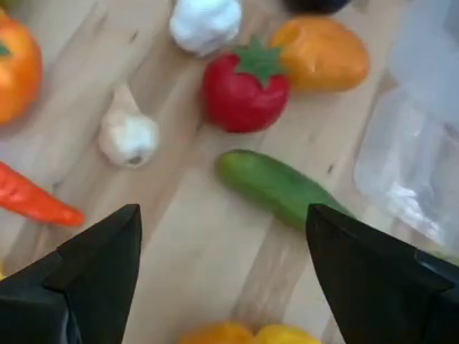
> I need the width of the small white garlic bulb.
About 0.042 meters.
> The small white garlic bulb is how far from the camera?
About 0.246 meters.
